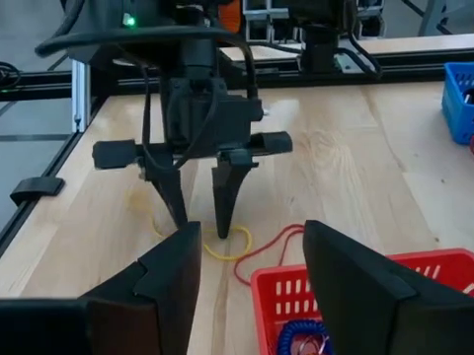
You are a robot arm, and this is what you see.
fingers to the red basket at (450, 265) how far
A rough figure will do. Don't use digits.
one hundred ninety millimetres
